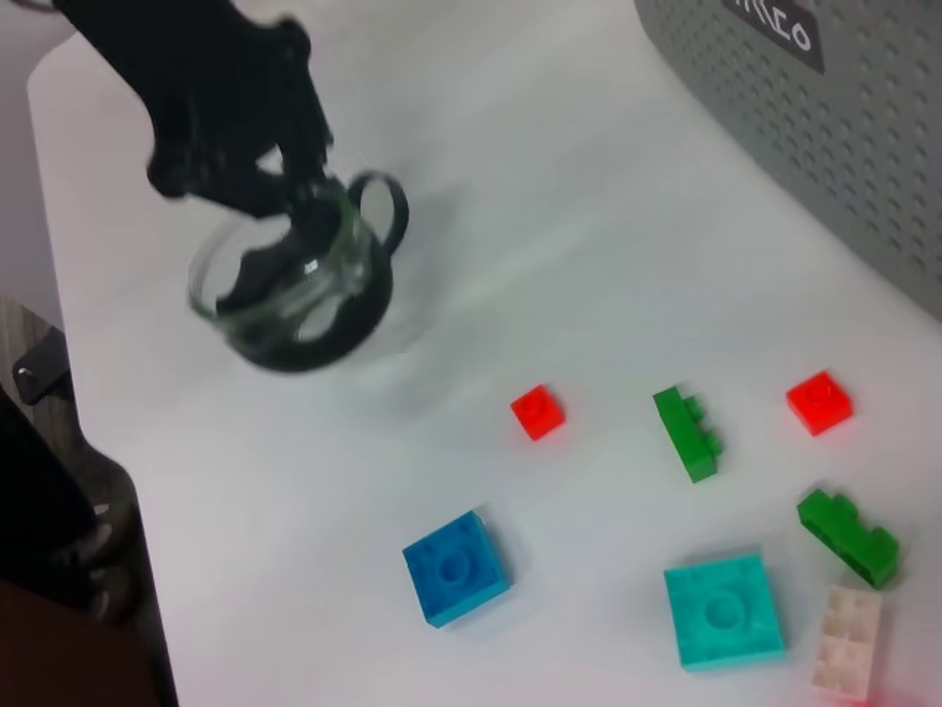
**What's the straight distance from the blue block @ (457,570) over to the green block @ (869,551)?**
Estimated: 13.9 centimetres.

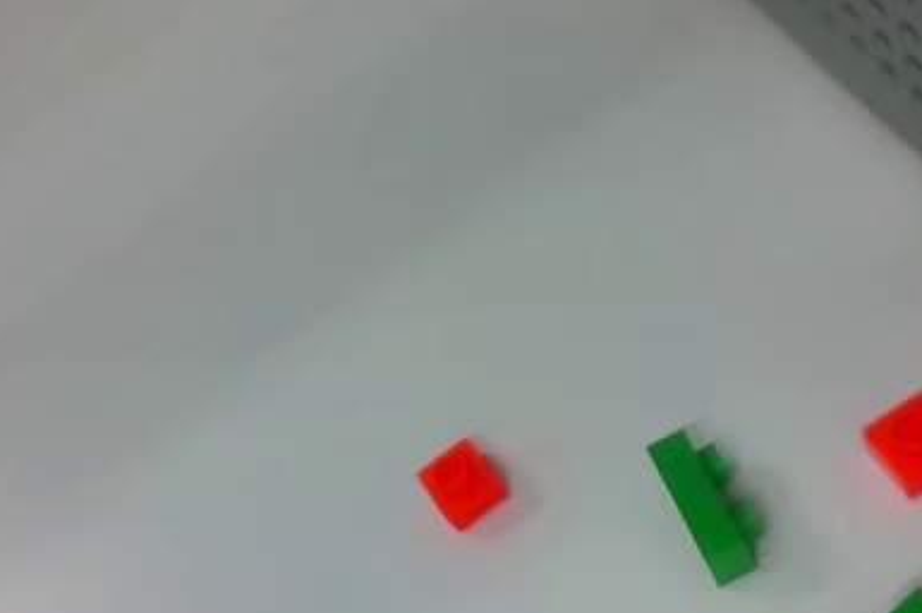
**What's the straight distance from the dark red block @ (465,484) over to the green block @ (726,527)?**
Estimated: 6.5 centimetres.

